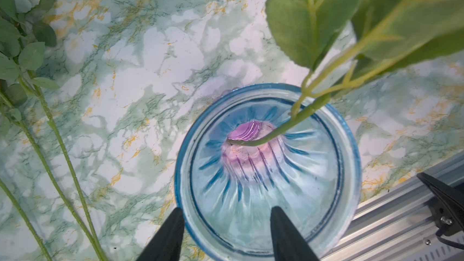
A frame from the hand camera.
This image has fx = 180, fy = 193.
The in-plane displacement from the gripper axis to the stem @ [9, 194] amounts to 0.36 m left and 0.16 m down.
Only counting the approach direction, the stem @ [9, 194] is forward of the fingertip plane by 0.15 m.
